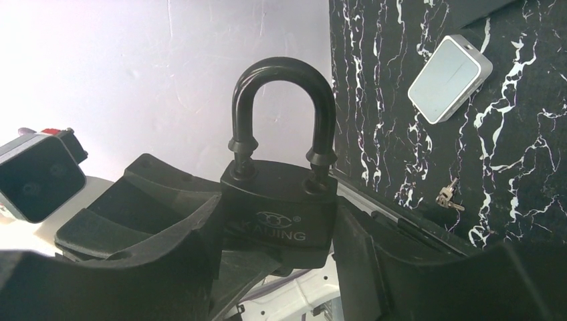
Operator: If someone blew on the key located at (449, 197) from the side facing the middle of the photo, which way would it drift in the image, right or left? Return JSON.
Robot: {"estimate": "right"}
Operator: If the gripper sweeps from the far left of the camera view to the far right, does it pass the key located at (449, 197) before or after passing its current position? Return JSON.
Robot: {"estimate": "after"}
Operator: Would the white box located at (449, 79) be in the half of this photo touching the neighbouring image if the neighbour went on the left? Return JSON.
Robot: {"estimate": "no"}
